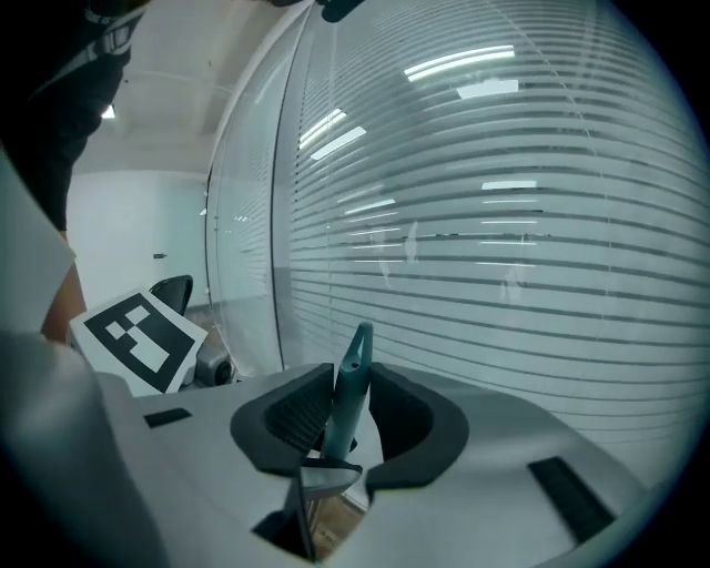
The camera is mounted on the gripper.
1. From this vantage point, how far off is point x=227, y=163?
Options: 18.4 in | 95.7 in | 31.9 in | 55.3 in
31.9 in
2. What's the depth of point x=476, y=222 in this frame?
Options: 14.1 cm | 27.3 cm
14.1 cm
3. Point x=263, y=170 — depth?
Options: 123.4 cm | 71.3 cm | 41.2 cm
41.2 cm
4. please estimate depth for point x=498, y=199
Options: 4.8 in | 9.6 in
4.8 in
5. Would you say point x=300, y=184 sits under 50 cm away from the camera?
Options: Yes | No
Yes
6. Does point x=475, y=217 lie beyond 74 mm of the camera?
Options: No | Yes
Yes
